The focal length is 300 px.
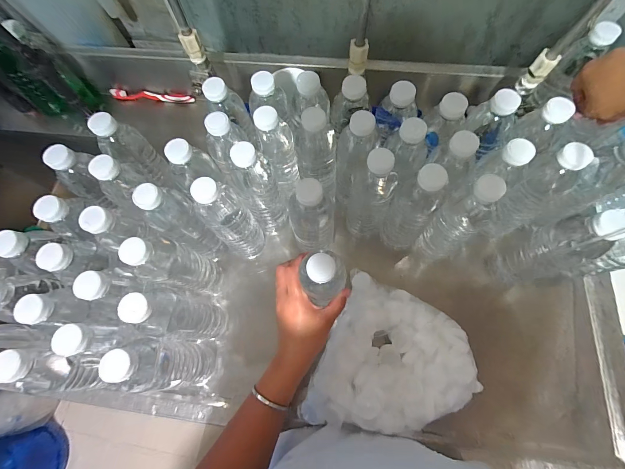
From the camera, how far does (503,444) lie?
0.42 meters

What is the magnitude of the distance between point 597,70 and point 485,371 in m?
0.43

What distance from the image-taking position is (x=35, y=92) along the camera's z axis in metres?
0.62

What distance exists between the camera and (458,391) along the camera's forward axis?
0.38 metres

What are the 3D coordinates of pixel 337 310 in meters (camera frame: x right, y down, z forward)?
(0.032, 0.099, 0.389)

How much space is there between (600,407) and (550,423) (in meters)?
0.08

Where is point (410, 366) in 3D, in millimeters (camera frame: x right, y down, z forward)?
(135, 182, 411)

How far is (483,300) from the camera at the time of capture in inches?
19.11

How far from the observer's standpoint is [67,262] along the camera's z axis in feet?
1.15

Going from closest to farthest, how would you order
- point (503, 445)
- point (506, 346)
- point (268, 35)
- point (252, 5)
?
point (503, 445), point (506, 346), point (252, 5), point (268, 35)

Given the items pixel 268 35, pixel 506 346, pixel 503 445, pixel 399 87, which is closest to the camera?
pixel 399 87

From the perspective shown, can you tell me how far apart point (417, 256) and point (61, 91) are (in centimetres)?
75.8

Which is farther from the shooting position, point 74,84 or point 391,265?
point 74,84

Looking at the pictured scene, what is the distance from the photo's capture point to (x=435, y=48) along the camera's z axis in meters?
0.56

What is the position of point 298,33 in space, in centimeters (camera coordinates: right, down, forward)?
(-2.8, -39.6, 58.4)

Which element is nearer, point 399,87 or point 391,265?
point 399,87

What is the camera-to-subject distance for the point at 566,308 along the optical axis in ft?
1.55

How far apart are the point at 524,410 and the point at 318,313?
1.132 ft

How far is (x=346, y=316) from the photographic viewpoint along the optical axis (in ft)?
1.53

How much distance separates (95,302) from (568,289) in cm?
67.6

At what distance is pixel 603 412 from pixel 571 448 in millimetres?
73

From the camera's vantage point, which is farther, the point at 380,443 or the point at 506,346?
the point at 506,346

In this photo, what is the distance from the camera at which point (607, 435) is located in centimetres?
41.5
